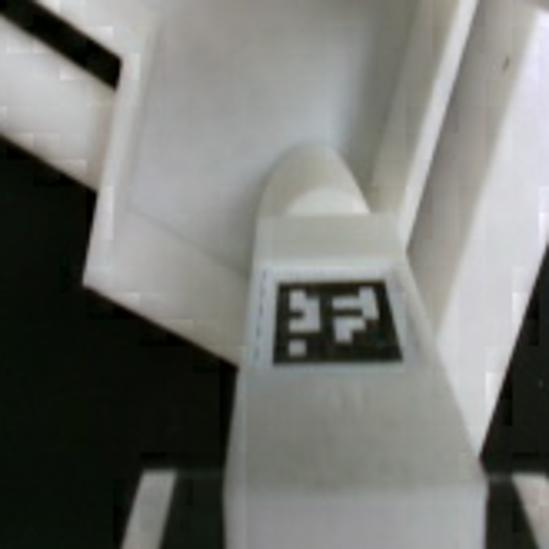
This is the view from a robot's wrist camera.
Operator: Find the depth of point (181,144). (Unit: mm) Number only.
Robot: 148
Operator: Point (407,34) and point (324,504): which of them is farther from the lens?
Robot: point (407,34)
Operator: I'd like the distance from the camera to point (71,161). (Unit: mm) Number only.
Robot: 132
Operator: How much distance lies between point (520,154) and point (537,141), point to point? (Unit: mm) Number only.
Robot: 4
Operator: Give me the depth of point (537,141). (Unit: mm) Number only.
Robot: 128
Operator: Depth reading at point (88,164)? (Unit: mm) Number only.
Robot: 133
